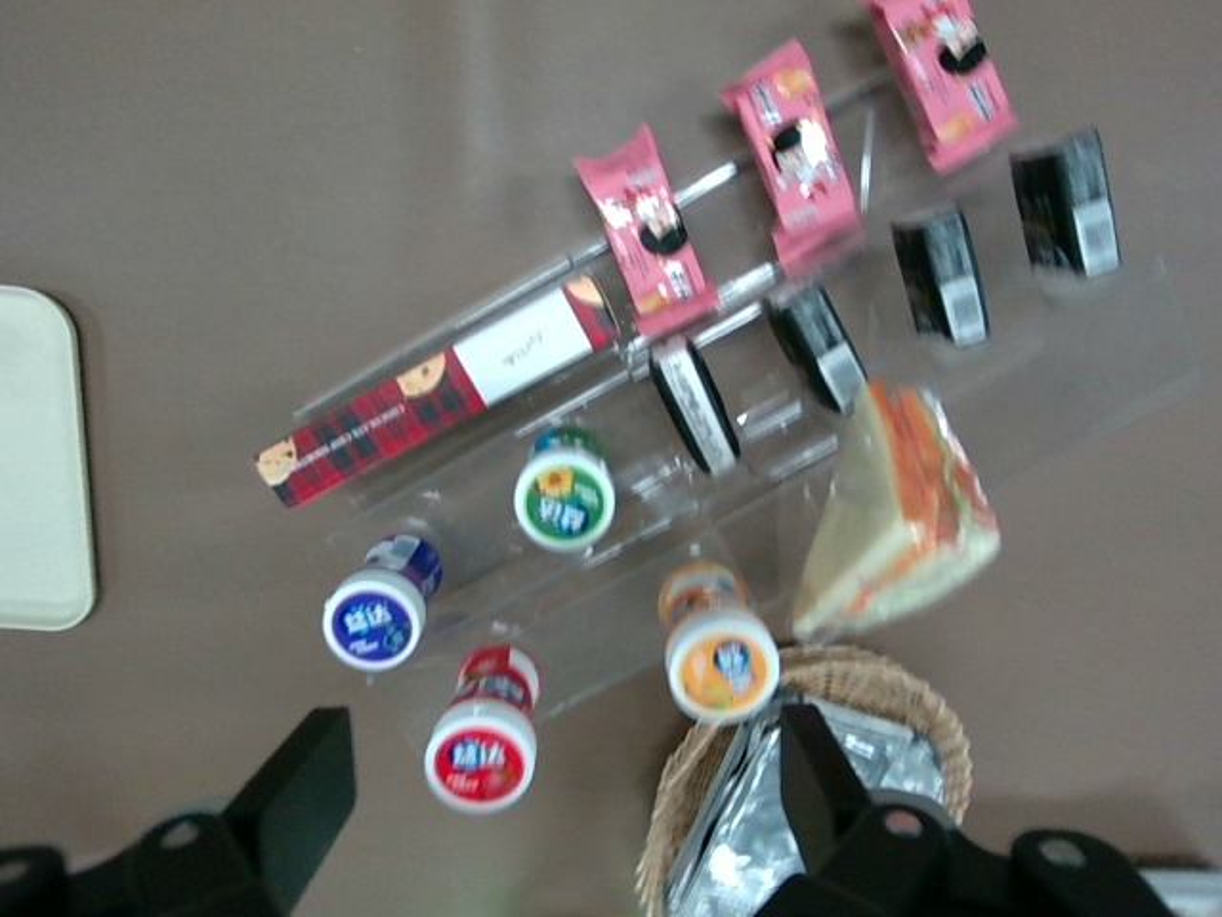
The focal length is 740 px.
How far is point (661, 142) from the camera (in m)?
0.519
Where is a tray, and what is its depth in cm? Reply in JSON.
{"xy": [41, 459], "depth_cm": 55.6}
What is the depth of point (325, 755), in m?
0.126
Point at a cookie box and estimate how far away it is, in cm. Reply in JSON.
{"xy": [430, 392], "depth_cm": 44.1}
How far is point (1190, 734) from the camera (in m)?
0.641
